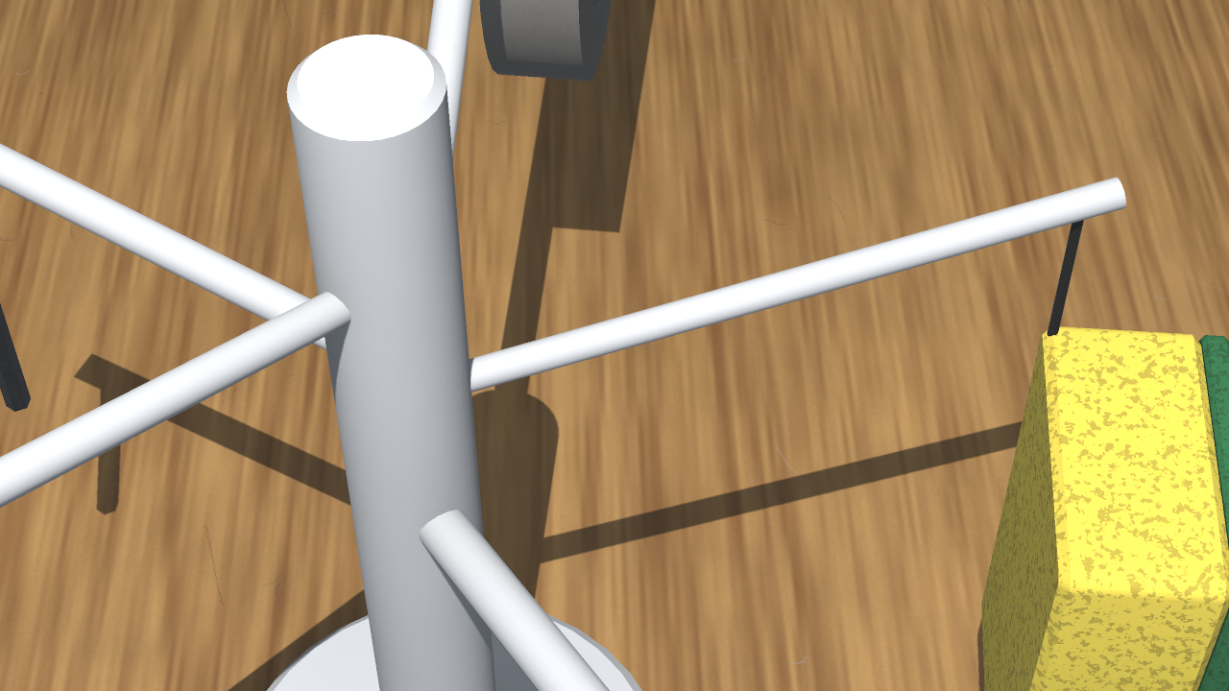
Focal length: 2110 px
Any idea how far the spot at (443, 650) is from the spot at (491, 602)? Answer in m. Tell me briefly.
0.060 meters
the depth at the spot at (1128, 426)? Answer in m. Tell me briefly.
About 0.440 meters from the camera.
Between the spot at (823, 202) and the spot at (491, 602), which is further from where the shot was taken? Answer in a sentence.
The spot at (823, 202) is deeper.
